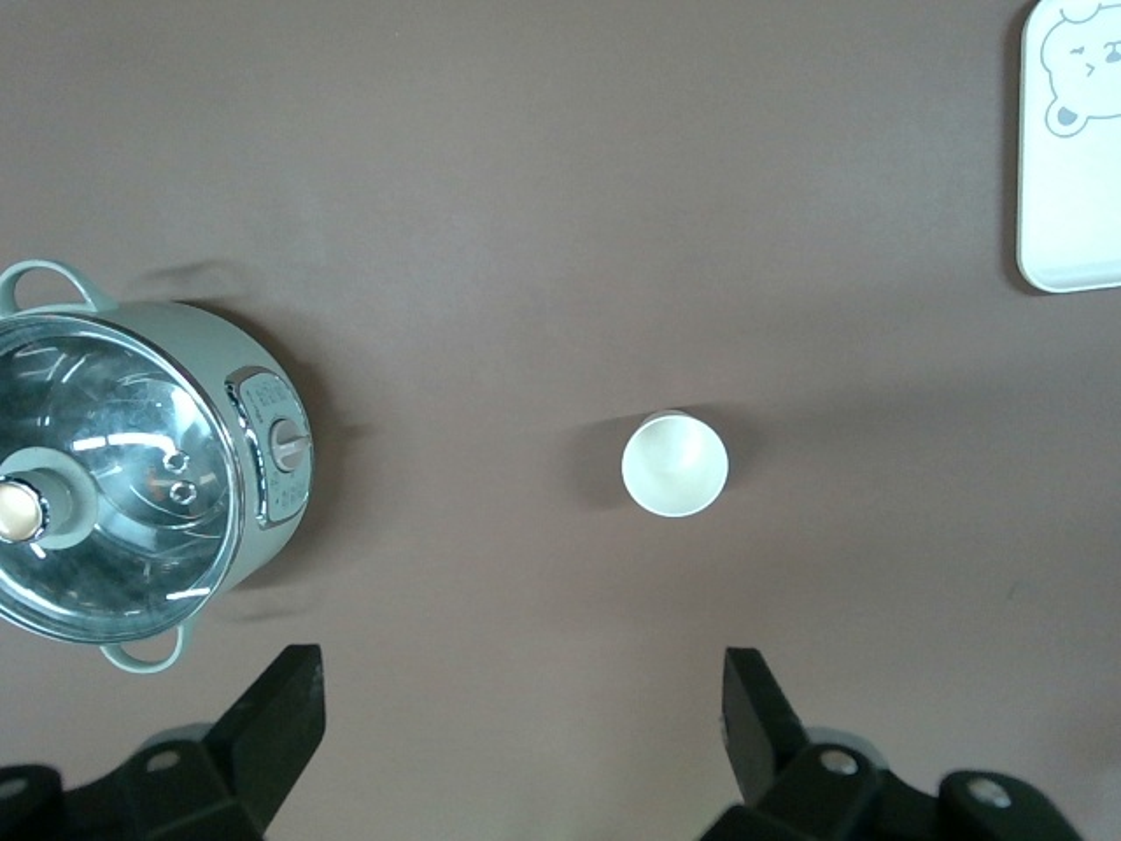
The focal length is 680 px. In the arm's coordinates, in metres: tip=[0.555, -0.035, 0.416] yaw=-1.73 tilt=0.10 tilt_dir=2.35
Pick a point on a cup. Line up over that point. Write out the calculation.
Cup: at (675, 459)
Where the gripper would land: (582, 418)
Gap right in the image ≈ 0.076 m
Gap up in the image ≈ -0.029 m
Image right, in the arm's axes = (cos(yaw), sin(yaw)) = (cos(-1.73), sin(-1.73)) = (-0.159, -0.987)
Image up, in the arm's axes = (-sin(yaw), cos(yaw)) = (0.987, -0.159)
Move = gap right × image right + gap up × image up = 0.076 × (-0.159, -0.987) + (-0.029) × (0.987, -0.159) = (-0.041, -0.070) m
New position = tip + move = (0.555, -0.035) + (-0.041, -0.070) = (0.514, -0.105) m
Length of the move = √((-0.041)² + (-0.070)²) = 0.081 m
Lined up to begin with (within 0.02 m)? 0.081 ≥ 0.02, so no
